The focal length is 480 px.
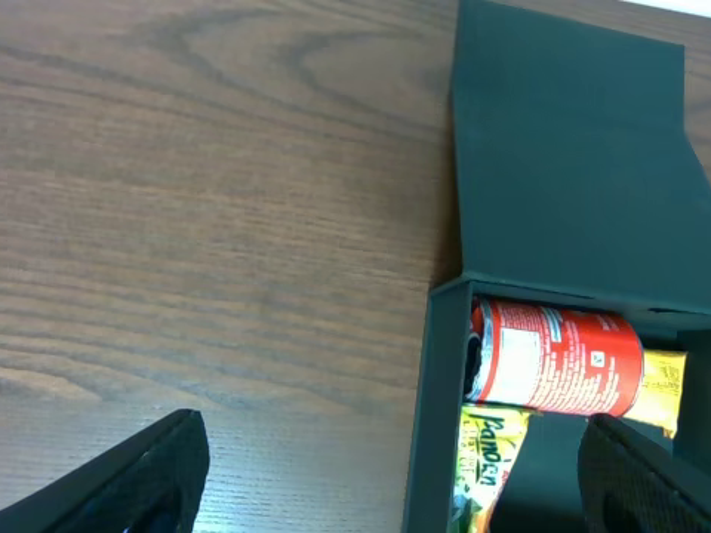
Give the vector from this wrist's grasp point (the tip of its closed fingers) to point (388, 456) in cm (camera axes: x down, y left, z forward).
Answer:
(9.4, -1.7, 22.6)

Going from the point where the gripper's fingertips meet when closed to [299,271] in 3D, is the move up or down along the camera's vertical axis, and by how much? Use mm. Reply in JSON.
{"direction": "up", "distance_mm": 30}

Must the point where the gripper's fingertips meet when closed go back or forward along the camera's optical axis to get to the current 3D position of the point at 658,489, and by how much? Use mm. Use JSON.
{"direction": "back", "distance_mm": 29}

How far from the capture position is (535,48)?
0.379 meters

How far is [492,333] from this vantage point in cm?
26.7

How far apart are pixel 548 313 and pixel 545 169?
0.340ft

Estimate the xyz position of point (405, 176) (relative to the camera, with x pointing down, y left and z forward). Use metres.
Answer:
(-0.066, -0.037, 0.352)

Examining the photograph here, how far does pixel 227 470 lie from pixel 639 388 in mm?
259

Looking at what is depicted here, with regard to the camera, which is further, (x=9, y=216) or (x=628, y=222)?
(x=9, y=216)

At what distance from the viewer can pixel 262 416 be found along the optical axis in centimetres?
31.9

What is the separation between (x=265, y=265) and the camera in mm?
334

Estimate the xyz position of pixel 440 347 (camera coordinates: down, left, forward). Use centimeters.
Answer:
(5.1, -5.3, 29.9)

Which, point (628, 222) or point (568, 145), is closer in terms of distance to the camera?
point (628, 222)

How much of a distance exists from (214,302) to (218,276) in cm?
1.8

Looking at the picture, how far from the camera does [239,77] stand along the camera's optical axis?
0.353 metres

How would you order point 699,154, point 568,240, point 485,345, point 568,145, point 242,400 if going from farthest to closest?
point 699,154
point 568,145
point 242,400
point 568,240
point 485,345

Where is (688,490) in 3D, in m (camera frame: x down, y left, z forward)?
(0.030, -0.044, 0.061)

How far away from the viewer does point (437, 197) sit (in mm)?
352

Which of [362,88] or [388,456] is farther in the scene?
[362,88]

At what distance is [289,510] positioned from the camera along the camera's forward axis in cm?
31.1

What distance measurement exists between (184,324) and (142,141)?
0.426ft

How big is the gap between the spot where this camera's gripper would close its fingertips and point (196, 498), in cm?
3.9

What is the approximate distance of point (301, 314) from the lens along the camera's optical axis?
33.1 centimetres

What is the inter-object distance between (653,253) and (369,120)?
0.215m

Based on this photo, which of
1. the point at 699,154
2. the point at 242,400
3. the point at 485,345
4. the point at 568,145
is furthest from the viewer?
the point at 699,154

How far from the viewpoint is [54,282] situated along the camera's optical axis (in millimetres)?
321

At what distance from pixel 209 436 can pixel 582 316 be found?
24.7 centimetres
